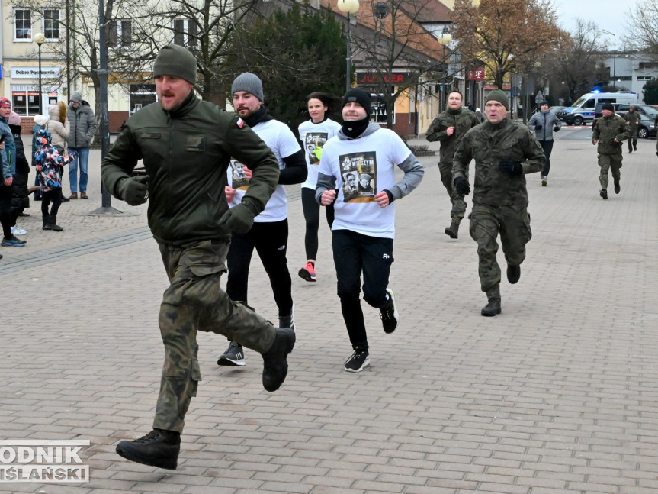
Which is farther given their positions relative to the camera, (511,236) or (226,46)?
(226,46)

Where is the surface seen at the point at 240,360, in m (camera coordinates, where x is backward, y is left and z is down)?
(-6.55, 0.54, 0.69)

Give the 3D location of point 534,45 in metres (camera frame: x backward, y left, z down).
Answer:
(-55.39, -10.61, -10.38)

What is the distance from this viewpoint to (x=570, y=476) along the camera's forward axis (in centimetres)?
453

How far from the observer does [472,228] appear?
8.65 meters

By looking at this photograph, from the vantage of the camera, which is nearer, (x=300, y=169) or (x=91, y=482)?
(x=91, y=482)

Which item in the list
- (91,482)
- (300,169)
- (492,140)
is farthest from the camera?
(492,140)

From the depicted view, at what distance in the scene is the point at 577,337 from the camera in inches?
301

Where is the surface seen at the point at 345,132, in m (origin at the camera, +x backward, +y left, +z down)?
(-6.60, -0.10, -0.70)

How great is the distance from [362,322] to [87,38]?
1308 inches

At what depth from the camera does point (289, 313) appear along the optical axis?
6.81m

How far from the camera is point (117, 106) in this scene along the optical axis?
182ft

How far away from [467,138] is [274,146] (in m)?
2.62

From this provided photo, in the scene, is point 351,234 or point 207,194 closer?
point 207,194

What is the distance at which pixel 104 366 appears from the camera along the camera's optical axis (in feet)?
21.6

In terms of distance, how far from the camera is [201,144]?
4.66 metres

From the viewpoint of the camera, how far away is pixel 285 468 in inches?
181

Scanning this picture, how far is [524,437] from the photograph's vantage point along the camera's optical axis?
16.8 feet

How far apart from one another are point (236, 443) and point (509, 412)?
149cm

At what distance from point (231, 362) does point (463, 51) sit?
49.1 metres

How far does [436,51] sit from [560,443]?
4499 centimetres

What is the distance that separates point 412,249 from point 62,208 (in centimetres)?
742

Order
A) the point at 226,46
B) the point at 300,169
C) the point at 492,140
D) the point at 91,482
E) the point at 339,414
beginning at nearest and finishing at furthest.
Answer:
the point at 91,482, the point at 339,414, the point at 300,169, the point at 492,140, the point at 226,46
